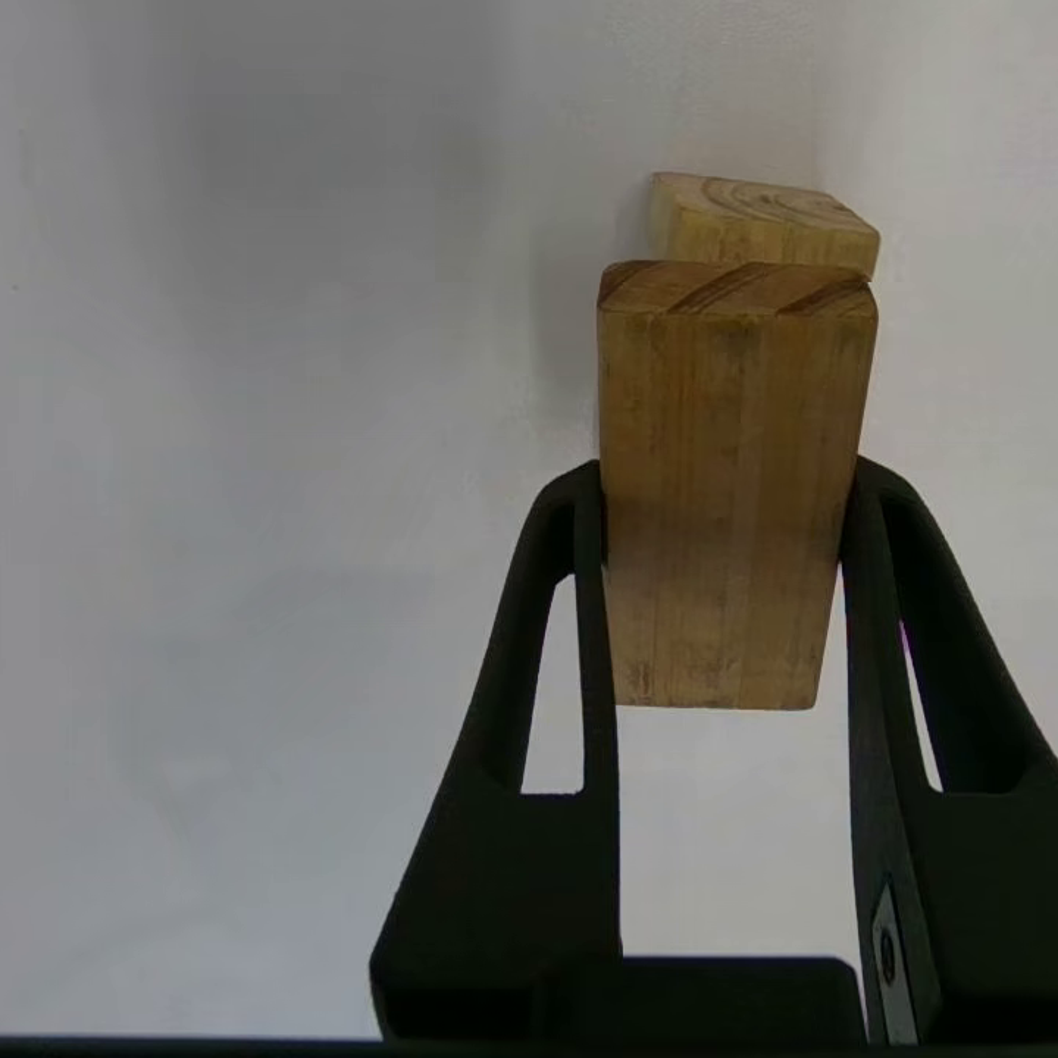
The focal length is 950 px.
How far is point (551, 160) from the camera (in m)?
0.159
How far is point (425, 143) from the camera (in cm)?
15.6
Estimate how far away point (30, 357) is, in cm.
16.2
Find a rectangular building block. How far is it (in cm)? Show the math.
Pixel: (729, 485)
Opposite edges: (602, 483), (848, 487)
Apparent span = √((848 − 602)² + (487 − 483)²) = 246 px
Actual span ≈ 3.1 cm
Depth = focal length × actual span / apparent span = 950 × 3.1 / 246 = 12.0 cm
